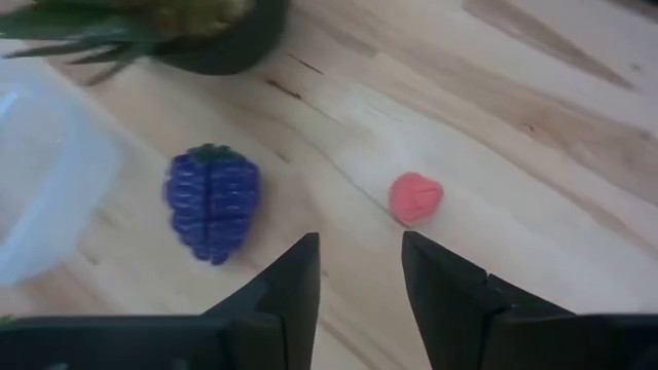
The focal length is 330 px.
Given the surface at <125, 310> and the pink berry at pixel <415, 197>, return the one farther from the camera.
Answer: the surface at <125, 310>
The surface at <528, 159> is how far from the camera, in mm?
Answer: 178 mm
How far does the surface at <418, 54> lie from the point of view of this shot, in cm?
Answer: 19.9 cm
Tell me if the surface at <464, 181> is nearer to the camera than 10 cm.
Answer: nope
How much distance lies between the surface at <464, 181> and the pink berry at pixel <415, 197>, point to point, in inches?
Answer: 1.4 in
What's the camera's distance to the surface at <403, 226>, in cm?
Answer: 18.4 cm
